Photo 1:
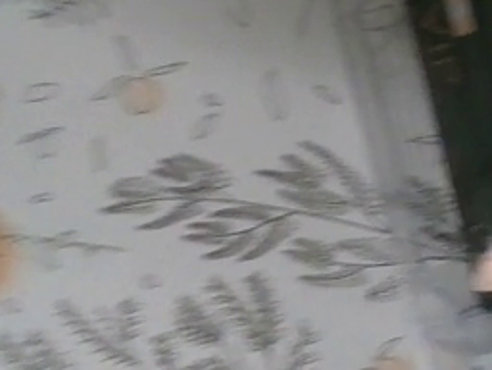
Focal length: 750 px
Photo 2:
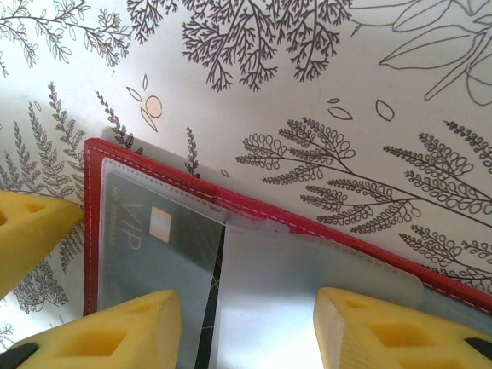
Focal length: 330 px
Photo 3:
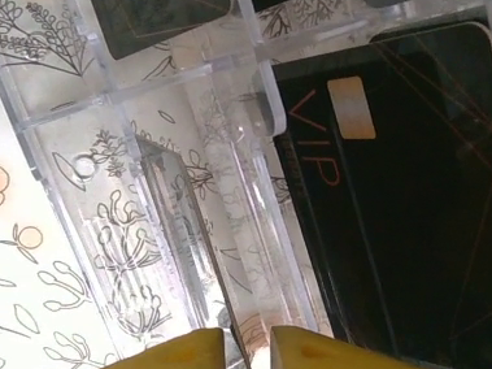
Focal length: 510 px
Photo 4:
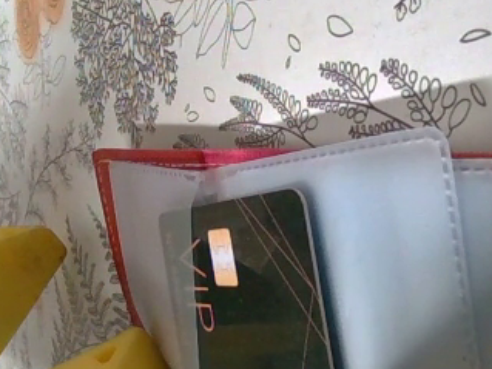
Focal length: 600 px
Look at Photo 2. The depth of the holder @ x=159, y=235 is 11.6 cm.
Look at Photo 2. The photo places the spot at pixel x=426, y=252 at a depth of 8.1 cm.
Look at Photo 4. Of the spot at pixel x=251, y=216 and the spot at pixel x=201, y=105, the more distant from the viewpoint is the spot at pixel x=201, y=105.
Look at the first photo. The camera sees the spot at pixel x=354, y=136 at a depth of 19.6 cm.
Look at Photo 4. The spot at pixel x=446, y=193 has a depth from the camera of 7.8 cm.
